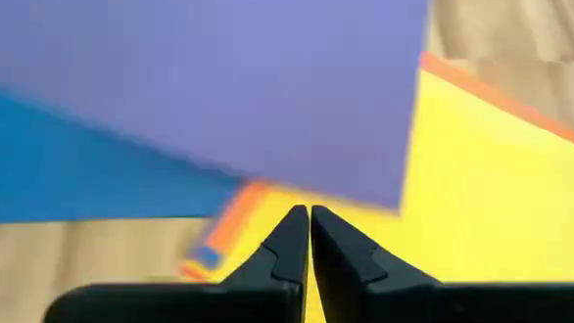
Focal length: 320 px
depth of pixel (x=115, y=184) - 9.6 in
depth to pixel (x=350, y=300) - 2.6 in
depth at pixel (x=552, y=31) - 11.7 in
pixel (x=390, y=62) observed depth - 11.1 in
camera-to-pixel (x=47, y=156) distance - 9.8 in
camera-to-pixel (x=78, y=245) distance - 9.0 in
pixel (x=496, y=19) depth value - 11.9 in
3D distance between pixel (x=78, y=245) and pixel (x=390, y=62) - 11.5 in
